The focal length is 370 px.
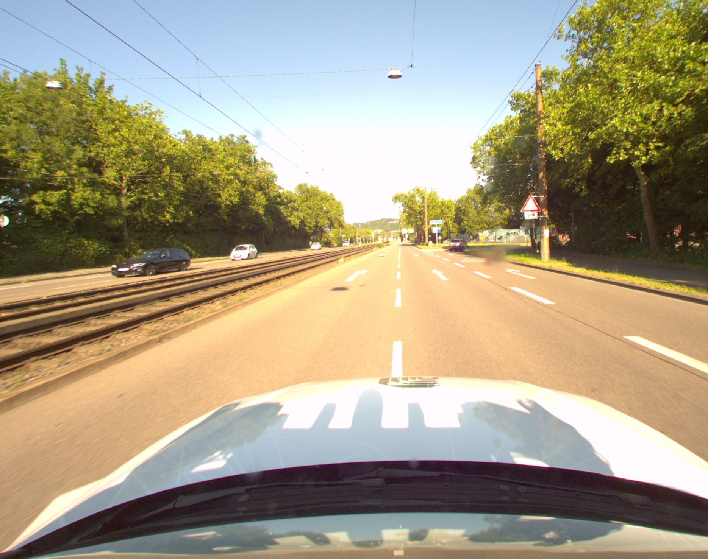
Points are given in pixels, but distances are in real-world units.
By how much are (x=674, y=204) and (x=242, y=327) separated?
1979 centimetres

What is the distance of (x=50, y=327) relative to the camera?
24.5 feet

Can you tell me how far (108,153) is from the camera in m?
32.9

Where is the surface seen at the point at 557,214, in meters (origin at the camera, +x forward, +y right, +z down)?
(34.75, 21.00, -6.56)

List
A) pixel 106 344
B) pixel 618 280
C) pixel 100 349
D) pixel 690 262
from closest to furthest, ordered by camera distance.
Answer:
pixel 100 349
pixel 106 344
pixel 618 280
pixel 690 262

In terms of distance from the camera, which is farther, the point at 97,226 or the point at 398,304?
the point at 97,226

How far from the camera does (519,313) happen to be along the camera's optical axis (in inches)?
280

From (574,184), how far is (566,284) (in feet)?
56.0

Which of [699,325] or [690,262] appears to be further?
[690,262]

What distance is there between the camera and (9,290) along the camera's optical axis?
58.7 ft

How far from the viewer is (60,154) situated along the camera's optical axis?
1230 inches

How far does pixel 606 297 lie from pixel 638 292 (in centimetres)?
146

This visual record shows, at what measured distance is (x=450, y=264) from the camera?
21.5 m

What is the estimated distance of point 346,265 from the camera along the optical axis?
23302 millimetres

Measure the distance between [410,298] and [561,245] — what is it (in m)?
30.1

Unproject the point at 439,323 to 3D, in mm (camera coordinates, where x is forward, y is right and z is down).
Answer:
(6705, 1605, 785)

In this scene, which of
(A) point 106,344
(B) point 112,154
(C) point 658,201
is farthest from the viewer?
(B) point 112,154

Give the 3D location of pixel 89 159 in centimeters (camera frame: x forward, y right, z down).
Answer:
(3857, -2525, -1169)

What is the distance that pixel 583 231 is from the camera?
25067 millimetres

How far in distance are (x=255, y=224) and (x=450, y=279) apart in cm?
5625

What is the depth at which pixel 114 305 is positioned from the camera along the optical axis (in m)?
9.78

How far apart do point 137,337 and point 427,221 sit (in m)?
67.2

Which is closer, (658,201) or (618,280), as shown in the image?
(618,280)
